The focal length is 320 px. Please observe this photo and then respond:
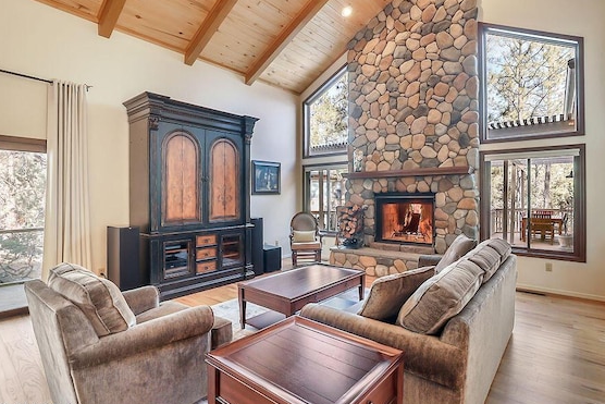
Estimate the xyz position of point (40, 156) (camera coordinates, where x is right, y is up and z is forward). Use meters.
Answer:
(-3.27, 0.58, 4.17)

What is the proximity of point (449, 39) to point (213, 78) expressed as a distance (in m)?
3.91

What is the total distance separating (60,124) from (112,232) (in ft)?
4.68

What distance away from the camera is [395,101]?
5385mm

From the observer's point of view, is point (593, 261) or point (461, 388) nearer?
point (461, 388)

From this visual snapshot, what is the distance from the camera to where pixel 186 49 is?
518 centimetres

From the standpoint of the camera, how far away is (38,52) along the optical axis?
391 centimetres

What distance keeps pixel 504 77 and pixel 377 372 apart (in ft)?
16.8

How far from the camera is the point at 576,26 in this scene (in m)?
3.97

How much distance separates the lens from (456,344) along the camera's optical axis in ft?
4.89

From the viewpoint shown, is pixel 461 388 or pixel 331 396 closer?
pixel 331 396

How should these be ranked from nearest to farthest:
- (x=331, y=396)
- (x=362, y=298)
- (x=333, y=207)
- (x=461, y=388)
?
(x=331, y=396)
(x=461, y=388)
(x=362, y=298)
(x=333, y=207)

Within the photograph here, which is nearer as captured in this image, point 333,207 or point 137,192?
point 137,192

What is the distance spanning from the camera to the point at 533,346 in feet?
9.25

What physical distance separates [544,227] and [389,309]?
390 centimetres

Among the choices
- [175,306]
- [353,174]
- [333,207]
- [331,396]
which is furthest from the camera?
[333,207]

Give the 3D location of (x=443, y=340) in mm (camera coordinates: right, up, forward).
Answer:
(689, -673, 1540)

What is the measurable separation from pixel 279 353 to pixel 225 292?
329cm

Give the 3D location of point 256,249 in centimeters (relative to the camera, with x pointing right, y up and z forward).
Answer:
(-78, -82, 557)

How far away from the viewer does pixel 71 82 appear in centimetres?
411

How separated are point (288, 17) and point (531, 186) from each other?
4.51 m

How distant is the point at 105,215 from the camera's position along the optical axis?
175 inches

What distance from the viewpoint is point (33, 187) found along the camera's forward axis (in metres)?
4.17
